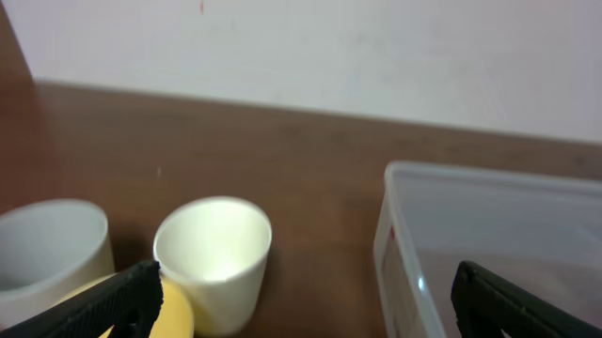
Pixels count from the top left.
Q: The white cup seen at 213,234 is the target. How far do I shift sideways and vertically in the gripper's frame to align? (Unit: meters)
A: 0.070 to the left, 0.081 down
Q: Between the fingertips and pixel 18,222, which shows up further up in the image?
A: pixel 18,222
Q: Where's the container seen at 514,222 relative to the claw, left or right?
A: right
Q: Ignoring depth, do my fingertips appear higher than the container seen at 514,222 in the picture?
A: no
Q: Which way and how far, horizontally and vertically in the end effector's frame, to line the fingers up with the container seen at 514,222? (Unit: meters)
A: 0.211 to the right, 0.107 down
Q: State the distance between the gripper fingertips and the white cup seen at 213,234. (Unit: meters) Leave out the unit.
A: 0.163
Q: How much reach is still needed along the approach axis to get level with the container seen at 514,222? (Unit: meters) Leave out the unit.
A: 0.177
